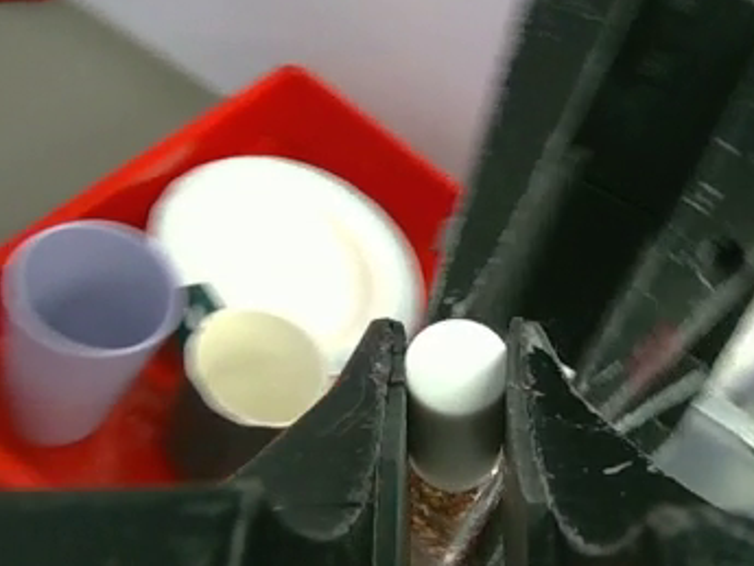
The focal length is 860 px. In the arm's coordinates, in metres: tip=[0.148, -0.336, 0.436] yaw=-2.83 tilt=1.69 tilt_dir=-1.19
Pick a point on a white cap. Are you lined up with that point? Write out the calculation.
White cap: pixel (455, 372)
Where the gripper would land, going straight down: below the image
Error right in the image ≈ -0.009 m
Error up in the image ≈ -0.022 m, after correcting for the viewing angle (in raw pixels, the point is above the landing spot)
Image right, in the arm's axes = (cos(yaw), sin(yaw)) = (cos(-2.83), sin(-2.83)) = (-0.952, -0.307)
Image up, in the arm's axes = (-sin(yaw), cos(yaw)) = (0.307, -0.952)
Move = error right × image right + error up × image up = -0.009 × (-0.952, -0.307) + (-0.022) × (0.307, -0.952) = (0.002, 0.024) m
Target = tip + move = (0.148, -0.336) + (0.002, 0.024) = (0.150, -0.312) m
Length of the move = √(0.002² + 0.024²) = 0.024 m
Lined up (within 0.02 m)? 0.024 ≥ 0.02, so no
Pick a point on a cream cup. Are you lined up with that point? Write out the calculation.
Cream cup: pixel (254, 361)
Where the gripper would land, going straight down: below the image
Error right in the image ≈ 0.019 m
Error up in the image ≈ 0.230 m
Image right, in the arm's axes = (cos(yaw), sin(yaw)) = (cos(-2.83), sin(-2.83)) = (-0.952, -0.307)
Image up, in the arm's axes = (-sin(yaw), cos(yaw)) = (0.307, -0.952)
Move = error right × image right + error up × image up = 0.019 × (-0.952, -0.307) + 0.230 × (0.307, -0.952) = (0.053, -0.225) m
Target = tip + move = (0.148, -0.336) + (0.053, -0.225) = (0.201, -0.561) m
Length of the move = √(0.053² + (-0.225)²) = 0.231 m
Lined up (within 0.02 m)? 0.231 ≥ 0.02, so no
